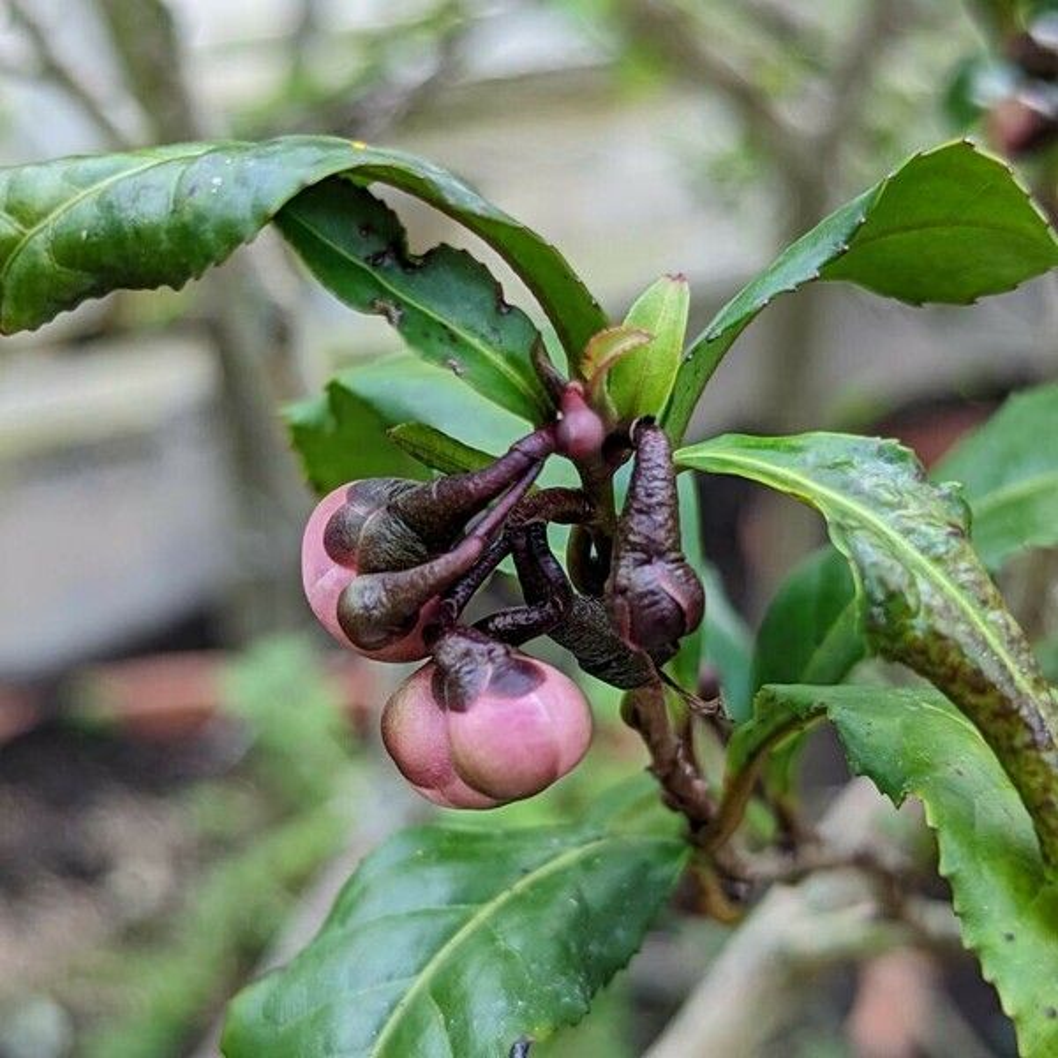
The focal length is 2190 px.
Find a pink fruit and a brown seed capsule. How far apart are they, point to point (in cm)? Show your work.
Pink fruit: at (487, 729), depth: about 14.7 cm
Brown seed capsule: at (653, 556), depth: about 14.7 cm
Gap in the image plane: about 1.6 cm
Depth gap = 14.7 - 14.7 = 0.0 cm
Straight-line distance = sqrt(gap in the image plane^2 + depth gap^2) = sqrt(1.6^2 + 0.0^2) = 1.6 cm
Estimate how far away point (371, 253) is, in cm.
17.2
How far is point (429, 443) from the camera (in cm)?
16.5
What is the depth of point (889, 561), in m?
0.146
